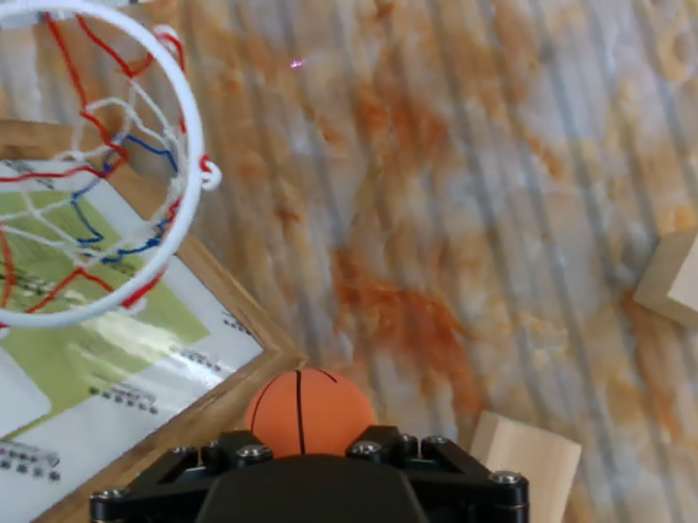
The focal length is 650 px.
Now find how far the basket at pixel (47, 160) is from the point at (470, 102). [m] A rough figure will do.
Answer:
0.33 m
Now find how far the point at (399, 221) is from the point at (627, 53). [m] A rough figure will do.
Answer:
0.23 m
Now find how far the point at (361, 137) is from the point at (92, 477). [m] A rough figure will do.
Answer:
0.35 m
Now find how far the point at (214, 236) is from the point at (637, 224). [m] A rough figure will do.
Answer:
0.34 m
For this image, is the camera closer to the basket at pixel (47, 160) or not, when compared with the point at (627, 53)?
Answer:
yes
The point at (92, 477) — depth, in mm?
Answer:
286 mm
